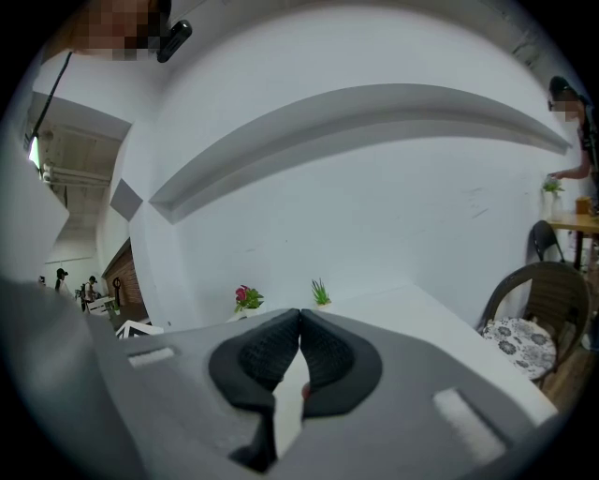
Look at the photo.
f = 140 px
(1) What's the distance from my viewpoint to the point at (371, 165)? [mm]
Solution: About 473 millimeters.
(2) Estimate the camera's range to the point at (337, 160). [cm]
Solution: 50.0 centimeters, roughly.
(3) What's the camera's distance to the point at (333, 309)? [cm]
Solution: Roughly 46.8 centimeters from the viewpoint.
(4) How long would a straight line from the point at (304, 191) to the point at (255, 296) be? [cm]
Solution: Straight line: 45.3 centimeters.
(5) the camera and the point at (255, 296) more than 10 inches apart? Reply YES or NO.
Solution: YES.
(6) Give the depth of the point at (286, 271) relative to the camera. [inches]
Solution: It's roughly 22.6 inches from the lens.
